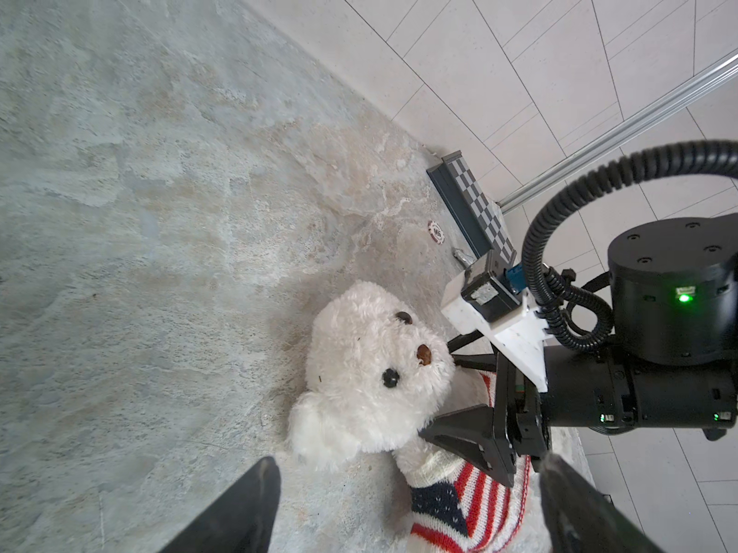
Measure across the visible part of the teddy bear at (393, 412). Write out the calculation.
Actual span ≈ 23.4 cm
Endpoints: (311, 340), (520, 524)
Apparent span = √((520 - 311)² + (524 - 340)²) = 278 px
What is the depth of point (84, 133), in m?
0.201
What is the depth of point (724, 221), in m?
0.160
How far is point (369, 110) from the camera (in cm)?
50.6
